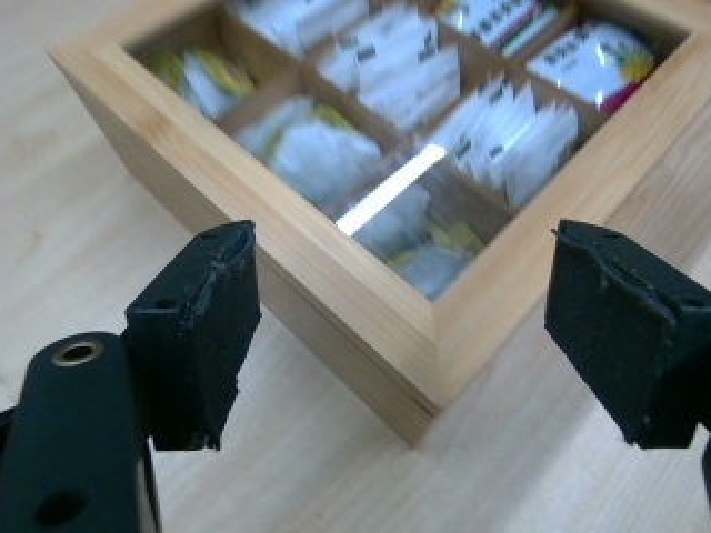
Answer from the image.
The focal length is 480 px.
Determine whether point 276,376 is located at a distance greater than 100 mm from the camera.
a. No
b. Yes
b

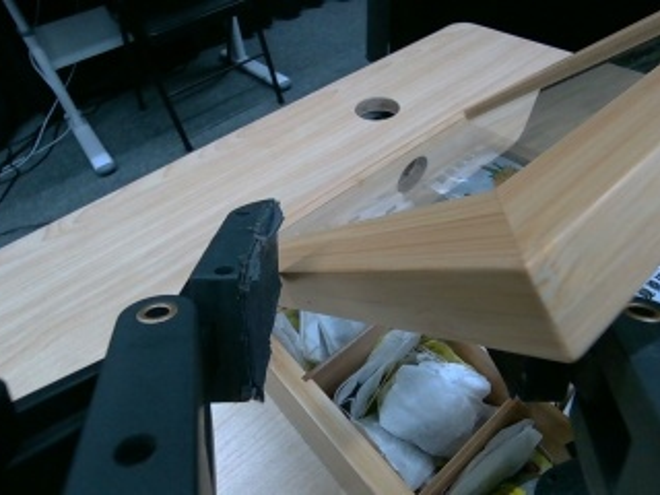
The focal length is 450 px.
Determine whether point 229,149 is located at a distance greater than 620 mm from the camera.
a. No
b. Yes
a

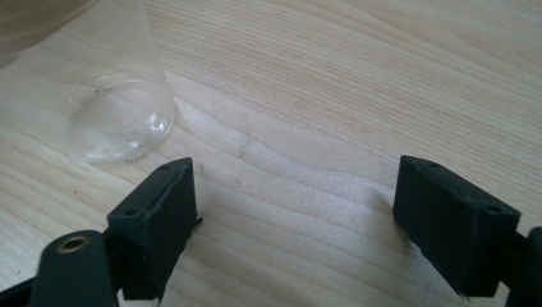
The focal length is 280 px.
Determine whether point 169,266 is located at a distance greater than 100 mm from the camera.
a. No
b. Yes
a

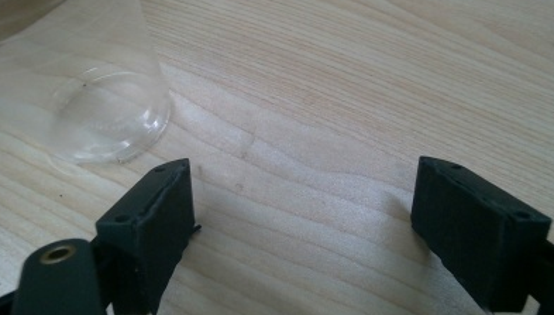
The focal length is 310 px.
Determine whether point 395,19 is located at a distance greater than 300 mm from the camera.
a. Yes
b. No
b

